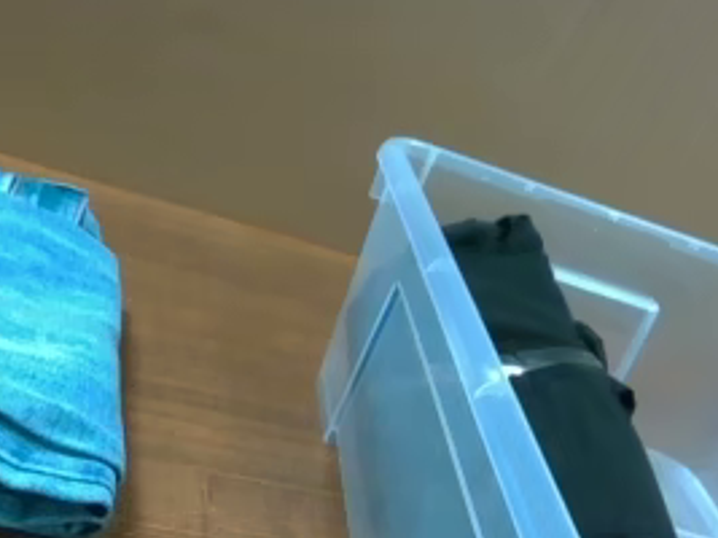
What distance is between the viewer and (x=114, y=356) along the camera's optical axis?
14.40 inches

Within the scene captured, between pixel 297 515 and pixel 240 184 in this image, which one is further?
pixel 240 184

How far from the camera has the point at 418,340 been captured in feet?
1.056

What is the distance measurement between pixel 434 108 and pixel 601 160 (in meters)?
0.126

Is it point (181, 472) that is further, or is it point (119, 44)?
point (119, 44)

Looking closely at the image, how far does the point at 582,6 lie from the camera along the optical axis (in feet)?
1.899

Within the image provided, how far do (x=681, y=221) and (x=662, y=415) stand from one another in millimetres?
183

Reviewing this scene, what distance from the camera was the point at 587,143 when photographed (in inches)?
24.81

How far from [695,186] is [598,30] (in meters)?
0.146

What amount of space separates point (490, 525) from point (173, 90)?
40.7cm

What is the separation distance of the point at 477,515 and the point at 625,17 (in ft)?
1.418

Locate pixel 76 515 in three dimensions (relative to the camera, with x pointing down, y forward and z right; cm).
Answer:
(8.6, 29.2, -9.9)

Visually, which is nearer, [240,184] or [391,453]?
[391,453]

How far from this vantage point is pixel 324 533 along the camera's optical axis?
37.5 cm

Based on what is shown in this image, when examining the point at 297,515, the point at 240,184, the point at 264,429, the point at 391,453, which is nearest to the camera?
the point at 391,453

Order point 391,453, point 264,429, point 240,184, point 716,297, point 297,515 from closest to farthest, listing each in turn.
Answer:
1. point 391,453
2. point 297,515
3. point 264,429
4. point 716,297
5. point 240,184

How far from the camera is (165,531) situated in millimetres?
335

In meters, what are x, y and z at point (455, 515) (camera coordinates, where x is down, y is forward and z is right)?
(0.074, 0.266, 0.028)

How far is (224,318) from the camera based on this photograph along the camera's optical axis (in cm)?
49.7

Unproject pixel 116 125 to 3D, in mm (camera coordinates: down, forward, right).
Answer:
(-95, 565, -161)

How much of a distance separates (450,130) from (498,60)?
5.4cm

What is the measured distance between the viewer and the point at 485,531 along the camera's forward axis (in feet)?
0.768

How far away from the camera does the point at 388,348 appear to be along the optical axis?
365mm
